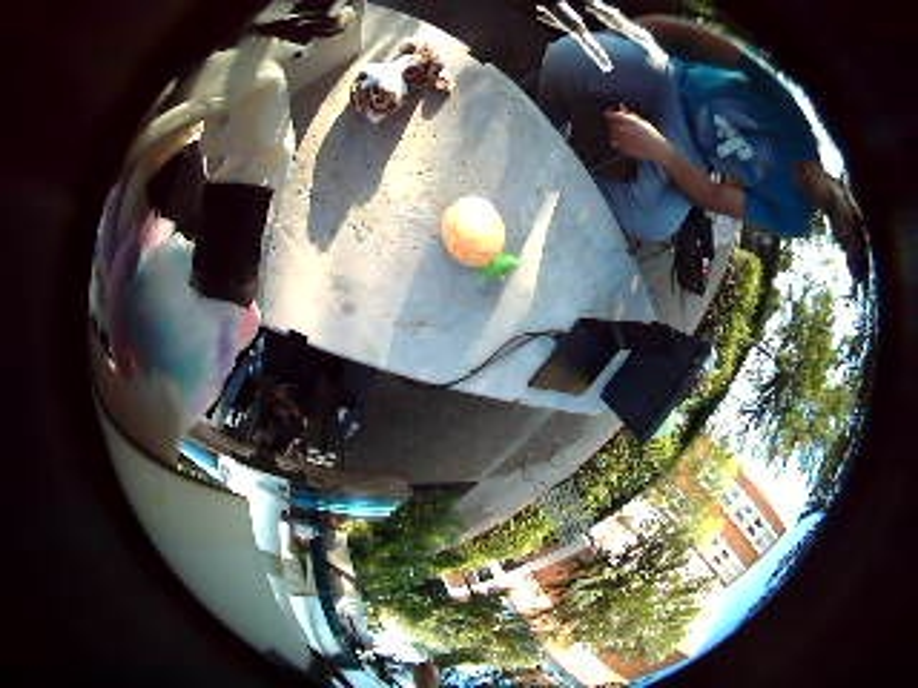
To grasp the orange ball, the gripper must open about 8.4 cm.
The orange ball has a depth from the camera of 27.6 cm.
